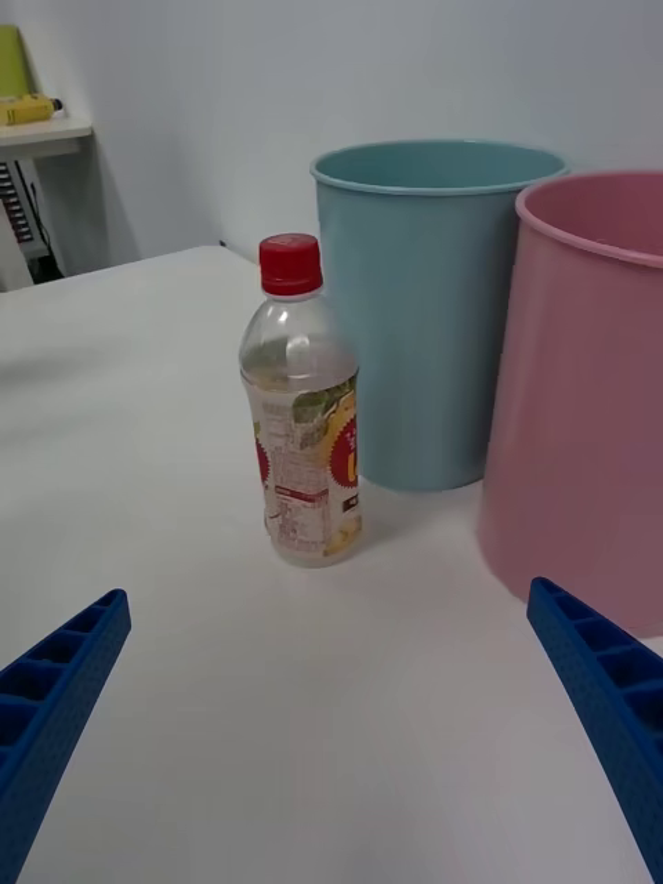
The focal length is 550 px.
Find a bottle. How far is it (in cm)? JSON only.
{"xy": [297, 376], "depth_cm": 28.1}
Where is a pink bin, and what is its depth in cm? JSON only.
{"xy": [573, 471], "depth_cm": 27.1}
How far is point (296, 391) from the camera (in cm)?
28.3
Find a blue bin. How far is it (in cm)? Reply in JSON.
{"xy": [420, 265], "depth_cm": 31.5}
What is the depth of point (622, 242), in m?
0.320
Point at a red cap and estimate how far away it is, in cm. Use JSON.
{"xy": [283, 265], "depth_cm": 26.1}
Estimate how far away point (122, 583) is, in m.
0.365
